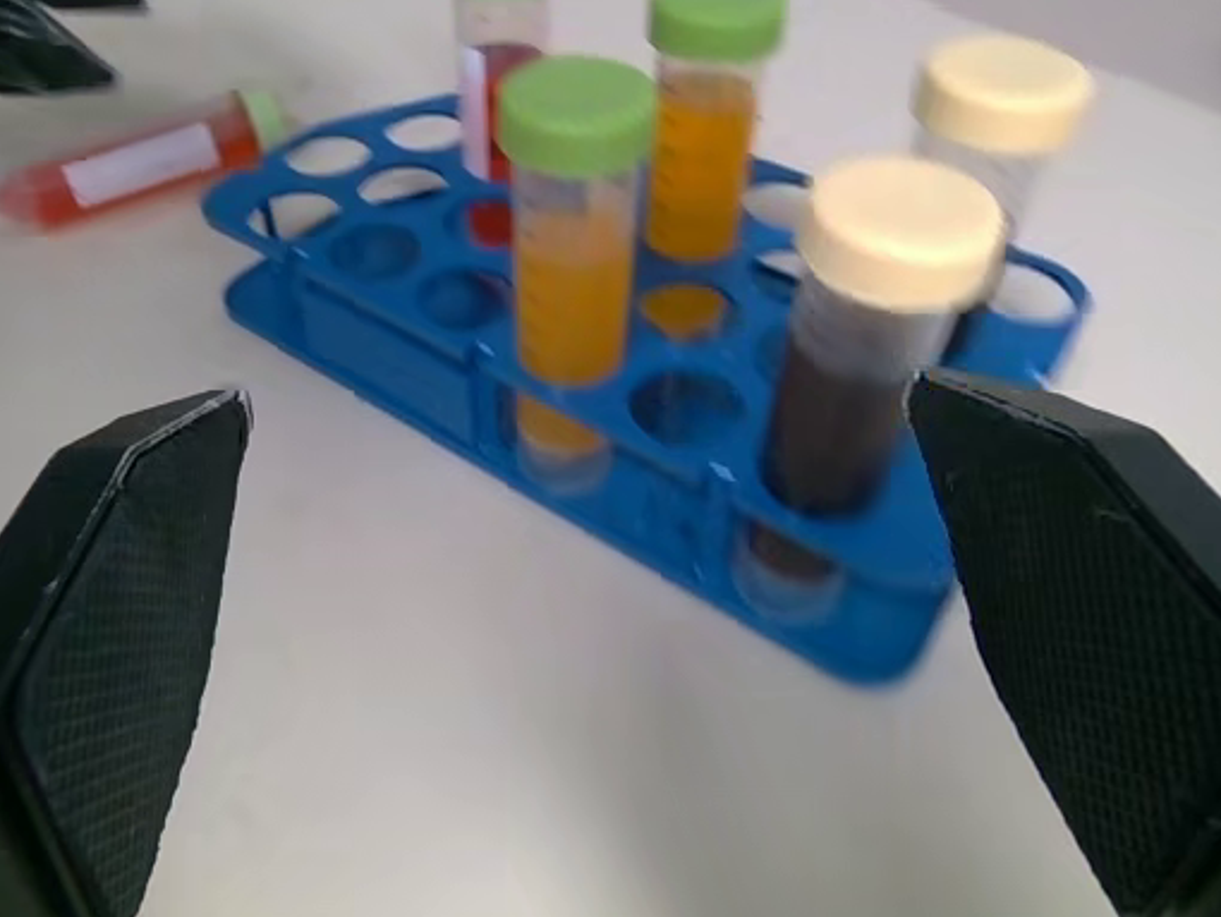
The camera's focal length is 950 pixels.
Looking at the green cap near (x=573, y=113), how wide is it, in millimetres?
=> 32 millimetres.
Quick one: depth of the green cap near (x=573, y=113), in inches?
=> 7.6 inches.
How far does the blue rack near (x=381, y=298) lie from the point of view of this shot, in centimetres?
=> 26.2 centimetres.
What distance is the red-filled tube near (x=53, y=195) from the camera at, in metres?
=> 0.351 metres.
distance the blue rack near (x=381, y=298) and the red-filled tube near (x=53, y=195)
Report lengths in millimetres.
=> 167 millimetres.
